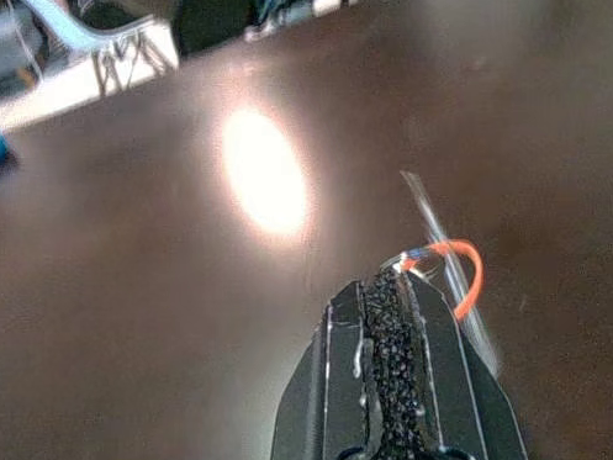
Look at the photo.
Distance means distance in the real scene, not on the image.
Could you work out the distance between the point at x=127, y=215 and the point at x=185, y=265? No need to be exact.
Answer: 103 mm.
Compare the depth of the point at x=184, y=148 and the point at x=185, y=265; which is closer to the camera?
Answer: The point at x=185, y=265.
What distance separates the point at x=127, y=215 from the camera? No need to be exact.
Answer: 398 mm.
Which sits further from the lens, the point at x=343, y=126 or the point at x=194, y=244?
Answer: The point at x=343, y=126.
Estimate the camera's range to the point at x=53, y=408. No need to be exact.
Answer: 265 mm.
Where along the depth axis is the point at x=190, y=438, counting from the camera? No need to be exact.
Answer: 225 mm.
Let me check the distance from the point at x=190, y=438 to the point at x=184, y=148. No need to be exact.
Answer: 290 mm.
